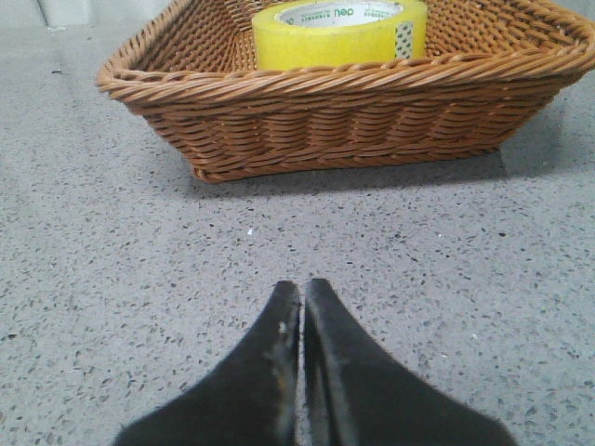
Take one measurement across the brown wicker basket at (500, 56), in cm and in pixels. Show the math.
Actual size ≈ 20.8 cm
Edges: (101, 91), (558, 91)
Size in the image = 558 − 101 = 457 px
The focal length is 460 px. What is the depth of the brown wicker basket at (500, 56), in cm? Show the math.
Distance from the camera = focal length × actual size ÷ size in the image = 460 × 20.8 ÷ 457 = 20.9 cm
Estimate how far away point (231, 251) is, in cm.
21.1
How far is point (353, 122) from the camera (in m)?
0.22
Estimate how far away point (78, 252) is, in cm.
21.9
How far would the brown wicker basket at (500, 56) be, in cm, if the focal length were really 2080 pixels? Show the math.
Distance from the camera = focal length × actual size ÷ size in the image = 2080 × 20.8 ÷ 457 = 94.7 cm
